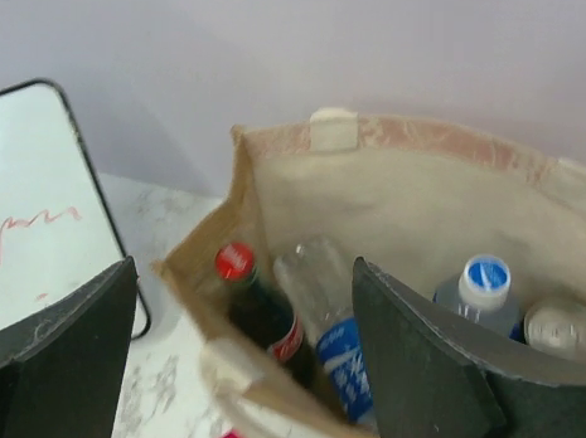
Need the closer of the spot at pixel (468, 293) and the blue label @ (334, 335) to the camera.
The closer one is the spot at pixel (468, 293).

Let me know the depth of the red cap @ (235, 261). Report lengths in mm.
The red cap @ (235, 261) sits about 330 mm away.

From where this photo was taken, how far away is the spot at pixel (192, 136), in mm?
Looks like 586 mm.

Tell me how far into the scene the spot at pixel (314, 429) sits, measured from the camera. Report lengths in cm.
Estimated at 27.9 cm.

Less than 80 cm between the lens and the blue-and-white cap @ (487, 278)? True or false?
True.

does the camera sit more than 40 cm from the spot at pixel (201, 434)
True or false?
True.

